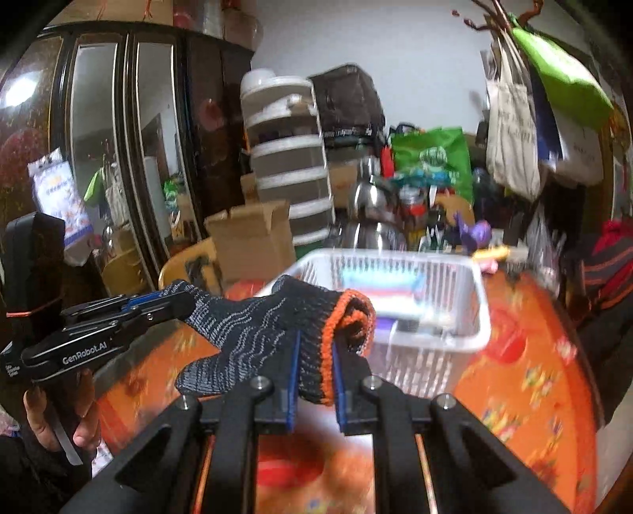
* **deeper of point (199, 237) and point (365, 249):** Point (199, 237).
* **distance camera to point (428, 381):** 24 cm.
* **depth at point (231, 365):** 13 cm.
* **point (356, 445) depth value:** 24 cm.
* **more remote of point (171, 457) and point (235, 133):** Point (235, 133).
